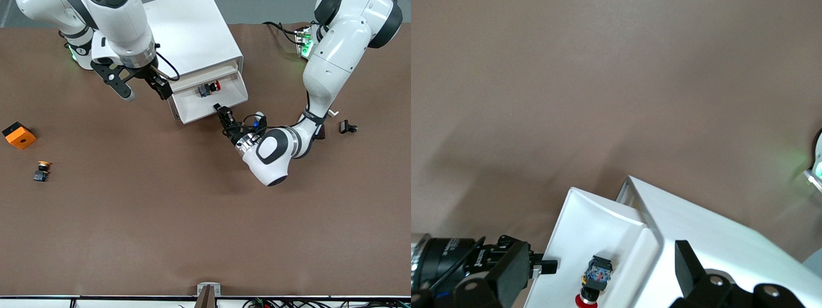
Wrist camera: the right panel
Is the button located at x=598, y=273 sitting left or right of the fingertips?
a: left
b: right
a
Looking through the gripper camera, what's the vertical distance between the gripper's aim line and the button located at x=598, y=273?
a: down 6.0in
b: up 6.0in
a
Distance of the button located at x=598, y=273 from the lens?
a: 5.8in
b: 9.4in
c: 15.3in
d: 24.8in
c
